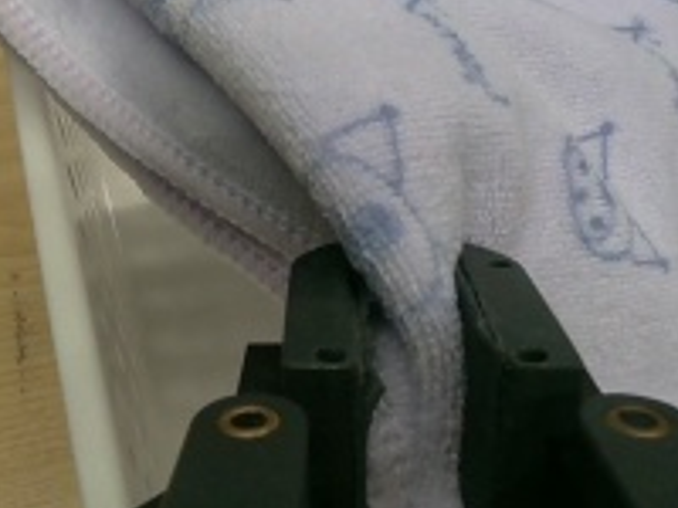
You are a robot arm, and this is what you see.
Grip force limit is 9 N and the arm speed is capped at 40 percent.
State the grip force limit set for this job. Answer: 9 N
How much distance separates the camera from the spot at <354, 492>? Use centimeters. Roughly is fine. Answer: About 8 centimetres.
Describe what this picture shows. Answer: A black gripper pinches a fold of pale fabric with blue line drawings on it, above a white plastic container on a wood-look surface.
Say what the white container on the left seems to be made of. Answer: Plastic
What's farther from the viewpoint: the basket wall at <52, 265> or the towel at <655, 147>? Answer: The towel.
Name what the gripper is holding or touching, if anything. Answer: A pale cloth with blue drawings
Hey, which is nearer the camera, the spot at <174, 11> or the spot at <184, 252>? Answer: The spot at <174, 11>.
